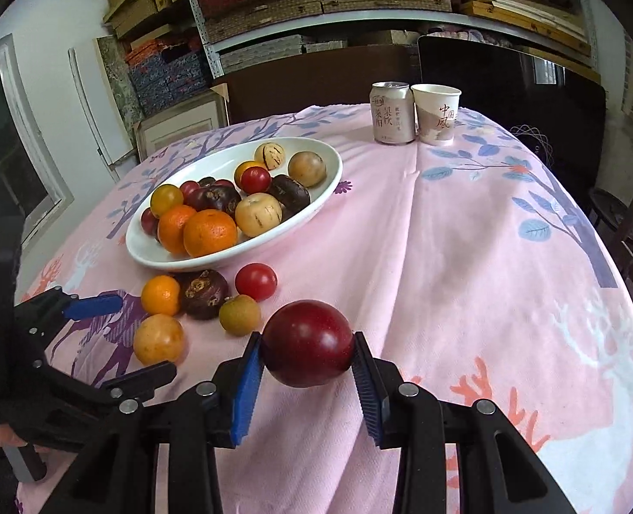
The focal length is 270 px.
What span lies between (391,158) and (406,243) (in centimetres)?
16.6

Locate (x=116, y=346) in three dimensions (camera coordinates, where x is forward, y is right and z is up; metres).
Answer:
(0.183, -0.183, -0.079)

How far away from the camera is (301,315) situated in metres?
0.103

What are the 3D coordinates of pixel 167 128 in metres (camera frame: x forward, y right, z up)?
(1.141, -0.778, 0.695)

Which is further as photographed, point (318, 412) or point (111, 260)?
point (111, 260)

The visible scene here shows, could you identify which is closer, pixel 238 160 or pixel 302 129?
pixel 238 160

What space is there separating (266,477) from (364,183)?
278 mm

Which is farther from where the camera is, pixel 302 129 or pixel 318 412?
pixel 302 129

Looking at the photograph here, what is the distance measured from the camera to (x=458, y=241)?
194 millimetres

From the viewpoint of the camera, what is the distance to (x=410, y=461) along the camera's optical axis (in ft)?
0.147

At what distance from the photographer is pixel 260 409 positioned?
0.440ft

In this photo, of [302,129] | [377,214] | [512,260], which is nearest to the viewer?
[512,260]

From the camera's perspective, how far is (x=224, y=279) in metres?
0.197

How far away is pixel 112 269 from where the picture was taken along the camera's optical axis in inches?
10.51

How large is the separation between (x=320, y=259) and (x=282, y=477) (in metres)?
0.159

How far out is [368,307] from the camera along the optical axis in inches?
6.77

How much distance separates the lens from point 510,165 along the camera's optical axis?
0.254 m

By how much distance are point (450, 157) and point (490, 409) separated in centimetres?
31.8

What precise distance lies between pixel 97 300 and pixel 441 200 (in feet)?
1.088

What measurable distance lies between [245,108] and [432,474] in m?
1.328

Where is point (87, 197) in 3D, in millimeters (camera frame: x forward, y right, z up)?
(1000, -1201, 338)

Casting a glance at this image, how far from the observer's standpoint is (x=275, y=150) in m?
0.326

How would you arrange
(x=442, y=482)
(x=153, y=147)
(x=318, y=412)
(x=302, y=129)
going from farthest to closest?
1. (x=153, y=147)
2. (x=302, y=129)
3. (x=318, y=412)
4. (x=442, y=482)
